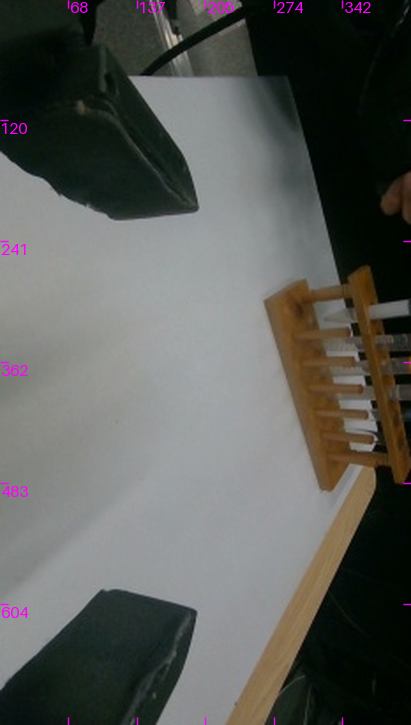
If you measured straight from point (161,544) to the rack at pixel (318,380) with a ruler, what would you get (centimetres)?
25.0 cm
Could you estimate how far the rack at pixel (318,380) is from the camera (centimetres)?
43.7 cm
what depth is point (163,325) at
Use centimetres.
29.5 cm
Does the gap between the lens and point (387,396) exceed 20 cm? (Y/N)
Y
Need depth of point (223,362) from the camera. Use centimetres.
34.3 cm
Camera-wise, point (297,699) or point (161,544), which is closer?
Point (161,544)
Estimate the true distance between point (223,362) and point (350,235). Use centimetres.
34.1 cm
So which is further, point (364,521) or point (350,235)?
Point (364,521)
